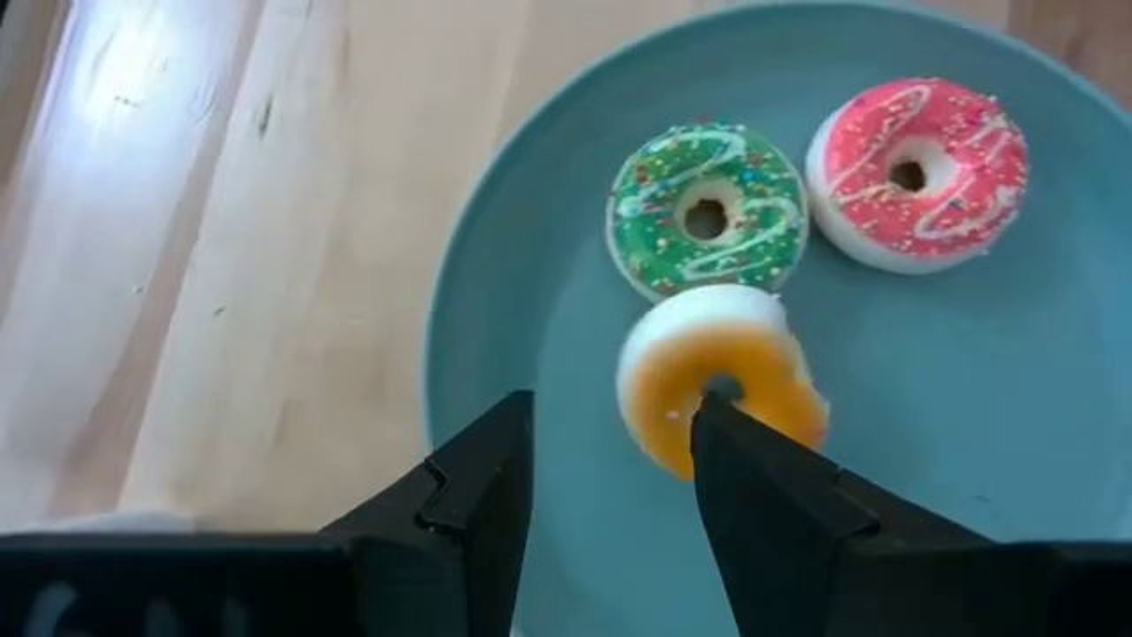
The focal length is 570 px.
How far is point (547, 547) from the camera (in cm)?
14.4
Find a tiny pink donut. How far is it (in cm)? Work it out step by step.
Position in the image: (917, 158)
Edge pixels: (917, 78), (917, 273)
Apparent span = 273 − 78 = 195 px
Physical span ≈ 4.6 cm
Depth = focal length × physical span ÷ apparent span = 570 × 4.6 ÷ 195 = 13.4 cm
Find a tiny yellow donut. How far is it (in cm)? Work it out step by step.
Position in the image: (713, 335)
Edge pixels: (620, 401), (802, 357)
Apparent span = √((802 − 620)² + (401 − 357)²) = 187 px
Physical span ≈ 4.0 cm
Depth = focal length × physical span ÷ apparent span = 570 × 4.0 ÷ 187 = 12.2 cm
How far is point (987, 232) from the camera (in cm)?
13.0
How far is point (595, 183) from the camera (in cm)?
15.5
